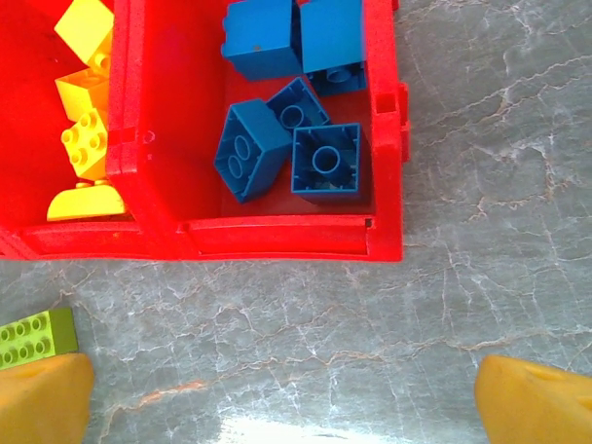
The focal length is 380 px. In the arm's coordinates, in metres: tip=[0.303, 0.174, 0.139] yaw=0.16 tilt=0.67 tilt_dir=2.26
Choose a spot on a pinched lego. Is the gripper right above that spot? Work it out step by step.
Pinched lego: at (43, 335)
Spot straight below the gripper: (369, 318)
Offset right in the image ≈ -0.220 m
Offset up in the image ≈ -0.019 m
Image right, in the arm's axes = (cos(yaw), sin(yaw)) = (cos(0.16), sin(0.16)) = (0.987, 0.159)
Image up, in the arm's axes = (-sin(yaw), cos(yaw)) = (-0.159, 0.987)
Move = offset right × image right + offset up × image up = -0.220 × (0.987, 0.159) + (-0.019) × (-0.159, 0.987) = (-0.214, -0.054) m
New position = tip + move = (0.303, 0.174) + (-0.214, -0.054) = (0.089, 0.120) m
Length of the move = √((-0.214)² + (-0.054)²) = 0.221 m
Lined up (within 0.02 m)? 0.221 ≥ 0.02, so no
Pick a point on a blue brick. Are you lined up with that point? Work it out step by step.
Blue brick: at (326, 169)
Spot straight below the gripper: (369, 318)
Offset right in the image ≈ -0.013 m
Offset up in the image ≈ 0.075 m
Image right, in the arm's axes = (cos(yaw), sin(yaw)) = (cos(0.16), sin(0.16)) = (0.987, 0.159)
Image up, in the arm's axes = (-sin(yaw), cos(yaw)) = (-0.159, 0.987)
Move = offset right × image right + offset up × image up = -0.013 × (0.987, 0.159) + 0.075 × (-0.159, 0.987) = (-0.025, 0.072) m
New position = tip + move = (0.303, 0.174) + (-0.025, 0.072) = (0.278, 0.246) m
Length of the move = √((-0.025)² + 0.072²) = 0.076 m
Lined up (within 0.02 m)? 0.076 ≥ 0.02, so no
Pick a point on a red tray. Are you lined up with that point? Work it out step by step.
Red tray: at (173, 85)
Spot straight below the gripper: (369, 318)
Offset right in the image ≈ -0.086 m
Offset up in the image ≈ 0.120 m
Image right, in the arm's axes = (cos(yaw), sin(yaw)) = (cos(0.16), sin(0.16)) = (0.987, 0.159)
Image up, in the arm's axes = (-sin(yaw), cos(yaw)) = (-0.159, 0.987)
Move = offset right × image right + offset up × image up = -0.086 × (0.987, 0.159) + 0.120 × (-0.159, 0.987) = (-0.104, 0.105) m
New position = tip + move = (0.303, 0.174) + (-0.104, 0.105) = (0.199, 0.279) m
Length of the move = √((-0.104)² + 0.105²) = 0.148 m
Lined up (within 0.02 m)? 0.148 ≥ 0.02, so no
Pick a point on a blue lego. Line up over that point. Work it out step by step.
Blue lego: at (255, 145)
Spot straight below the gripper: (369, 318)
Offset right in the image ≈ -0.048 m
Offset up in the image ≈ 0.089 m
Image right, in the arm's axes = (cos(yaw), sin(yaw)) = (cos(0.16), sin(0.16)) = (0.987, 0.159)
Image up, in the arm's axes = (-sin(yaw), cos(yaw)) = (-0.159, 0.987)
Move = offset right × image right + offset up × image up = -0.048 × (0.987, 0.159) + 0.089 × (-0.159, 0.987) = (-0.062, 0.080) m
New position = tip + move = (0.303, 0.174) + (-0.062, 0.080) = (0.241, 0.254) m
Length of the move = √((-0.062)² + 0.080²) = 0.101 m
Lined up before the move (within 0.02 m)? 0.101 ≥ 0.02, so no
